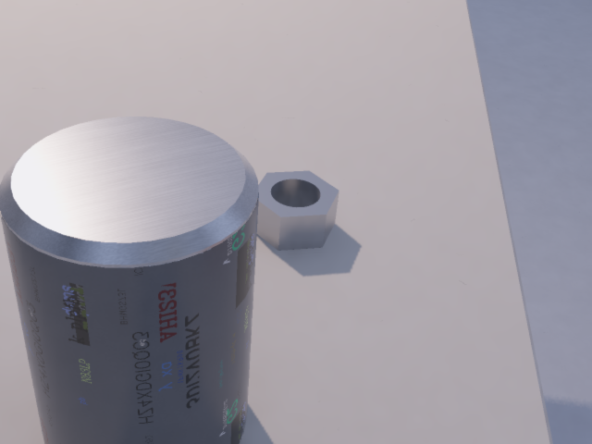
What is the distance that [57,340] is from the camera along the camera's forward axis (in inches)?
8.54

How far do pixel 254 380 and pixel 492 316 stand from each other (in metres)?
0.115

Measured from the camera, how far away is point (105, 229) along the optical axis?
7.87 inches

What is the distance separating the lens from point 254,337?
1.070ft

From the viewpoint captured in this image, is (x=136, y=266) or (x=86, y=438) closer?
(x=136, y=266)

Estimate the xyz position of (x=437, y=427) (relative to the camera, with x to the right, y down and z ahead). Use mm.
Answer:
(54, 79, 294)

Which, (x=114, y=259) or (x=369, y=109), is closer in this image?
(x=114, y=259)

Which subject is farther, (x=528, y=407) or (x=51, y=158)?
(x=528, y=407)

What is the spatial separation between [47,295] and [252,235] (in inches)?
2.34

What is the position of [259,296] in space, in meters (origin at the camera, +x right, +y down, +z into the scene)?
(-0.016, 0.034, 0.347)

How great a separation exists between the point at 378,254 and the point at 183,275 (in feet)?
0.615

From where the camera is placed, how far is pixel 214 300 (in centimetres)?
21.7

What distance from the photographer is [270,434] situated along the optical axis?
28.6 cm

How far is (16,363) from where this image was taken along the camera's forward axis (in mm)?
305

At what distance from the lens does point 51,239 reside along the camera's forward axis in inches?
7.79

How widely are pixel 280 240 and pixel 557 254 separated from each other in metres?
1.619

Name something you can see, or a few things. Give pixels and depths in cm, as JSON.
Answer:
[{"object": "nut", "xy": [296, 221], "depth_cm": 36.5}]

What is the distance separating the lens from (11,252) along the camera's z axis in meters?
0.212
